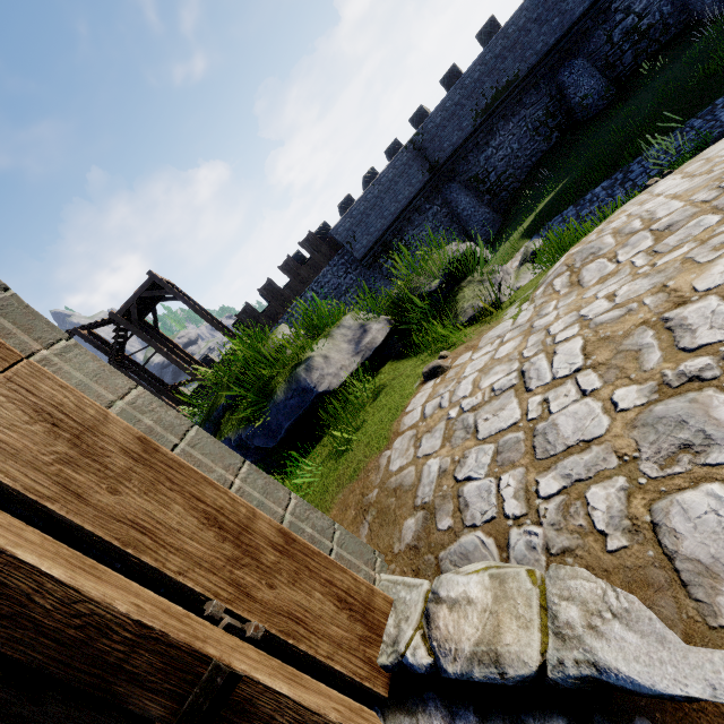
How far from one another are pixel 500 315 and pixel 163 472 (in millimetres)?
4253

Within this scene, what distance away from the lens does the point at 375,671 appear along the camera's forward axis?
5.85 feet

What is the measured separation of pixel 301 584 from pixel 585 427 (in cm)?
164

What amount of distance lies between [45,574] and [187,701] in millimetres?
626

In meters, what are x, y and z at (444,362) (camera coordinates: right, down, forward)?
(0.90, 0.01, 3.97)

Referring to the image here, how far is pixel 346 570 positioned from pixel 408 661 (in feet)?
1.59

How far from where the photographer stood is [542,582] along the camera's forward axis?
1603mm

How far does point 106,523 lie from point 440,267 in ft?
17.3

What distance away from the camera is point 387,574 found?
92.7 inches

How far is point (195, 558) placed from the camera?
5.04 ft

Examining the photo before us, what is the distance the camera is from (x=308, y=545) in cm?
188

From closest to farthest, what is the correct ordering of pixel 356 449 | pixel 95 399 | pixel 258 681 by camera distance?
1. pixel 258 681
2. pixel 95 399
3. pixel 356 449

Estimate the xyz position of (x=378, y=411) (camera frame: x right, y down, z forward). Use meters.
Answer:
(0.20, 0.59, 4.33)

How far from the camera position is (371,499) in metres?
3.00

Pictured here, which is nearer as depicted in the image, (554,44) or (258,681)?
(258,681)

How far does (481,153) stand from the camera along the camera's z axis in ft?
76.6

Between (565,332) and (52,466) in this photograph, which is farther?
(565,332)

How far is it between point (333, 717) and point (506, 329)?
3.41 metres

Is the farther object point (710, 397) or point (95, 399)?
point (95, 399)

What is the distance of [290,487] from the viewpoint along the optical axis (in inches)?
170

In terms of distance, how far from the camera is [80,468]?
1438 mm

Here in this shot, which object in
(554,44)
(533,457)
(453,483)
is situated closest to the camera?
(533,457)

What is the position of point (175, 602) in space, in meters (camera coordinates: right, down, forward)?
(-0.80, 1.04, 1.56)
